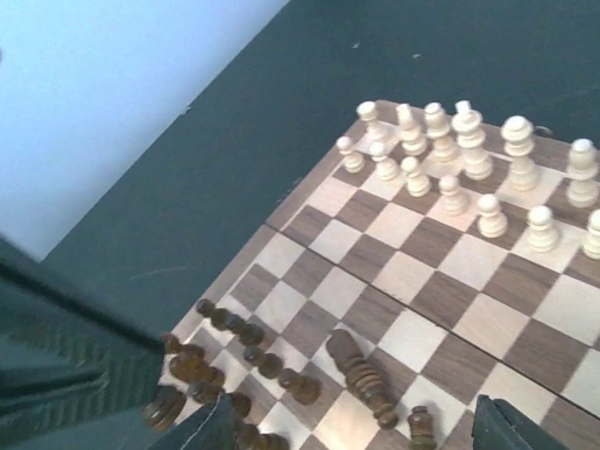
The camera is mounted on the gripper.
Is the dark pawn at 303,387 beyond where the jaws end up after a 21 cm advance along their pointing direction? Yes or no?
no
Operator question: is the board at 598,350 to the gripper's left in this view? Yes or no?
no
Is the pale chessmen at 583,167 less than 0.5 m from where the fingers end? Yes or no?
yes
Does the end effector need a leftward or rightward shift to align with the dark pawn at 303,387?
left
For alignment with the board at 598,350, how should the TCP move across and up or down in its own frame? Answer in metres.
0.116 right and 0.056 down
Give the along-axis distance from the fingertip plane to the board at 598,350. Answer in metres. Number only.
0.104
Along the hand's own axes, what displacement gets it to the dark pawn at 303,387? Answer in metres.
0.026 left, 0.097 down and 0.124 forward
